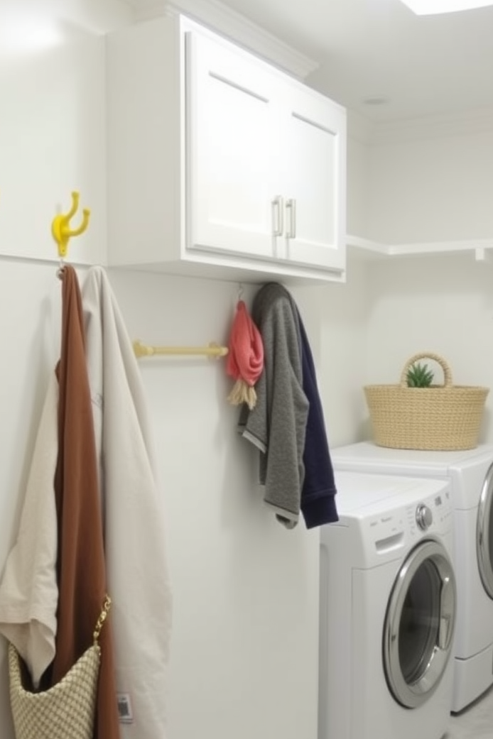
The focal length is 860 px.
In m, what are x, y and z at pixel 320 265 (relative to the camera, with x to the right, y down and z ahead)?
(0.19, -0.27, 2.30)

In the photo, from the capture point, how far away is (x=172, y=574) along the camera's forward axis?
2.02 m

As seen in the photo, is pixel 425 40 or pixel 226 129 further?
pixel 425 40

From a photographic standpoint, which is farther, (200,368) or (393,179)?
(393,179)

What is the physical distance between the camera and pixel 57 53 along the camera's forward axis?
1.77 m

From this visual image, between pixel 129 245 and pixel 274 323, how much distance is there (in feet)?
1.77

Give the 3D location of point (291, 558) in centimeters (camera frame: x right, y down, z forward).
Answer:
(13, 55, 247)

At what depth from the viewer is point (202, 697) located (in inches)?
83.6

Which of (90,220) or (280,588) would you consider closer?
(90,220)

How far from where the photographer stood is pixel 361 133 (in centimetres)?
381

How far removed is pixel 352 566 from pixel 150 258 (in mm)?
1177

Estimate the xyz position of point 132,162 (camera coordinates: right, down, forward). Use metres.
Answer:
(-0.24, -0.44, 1.86)

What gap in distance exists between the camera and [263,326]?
227cm

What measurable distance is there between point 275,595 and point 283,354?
696 millimetres

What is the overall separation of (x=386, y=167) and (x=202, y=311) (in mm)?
2050

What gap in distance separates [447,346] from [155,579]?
95.7 inches

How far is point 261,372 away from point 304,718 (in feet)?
3.59

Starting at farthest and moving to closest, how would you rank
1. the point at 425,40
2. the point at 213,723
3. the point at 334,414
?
the point at 334,414, the point at 425,40, the point at 213,723

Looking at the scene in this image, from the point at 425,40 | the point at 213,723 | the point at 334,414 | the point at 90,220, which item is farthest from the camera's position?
the point at 334,414

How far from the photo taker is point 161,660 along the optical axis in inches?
67.9

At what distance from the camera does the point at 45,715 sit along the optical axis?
4.93ft

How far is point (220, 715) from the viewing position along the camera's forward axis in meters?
2.19

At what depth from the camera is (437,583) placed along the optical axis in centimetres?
290
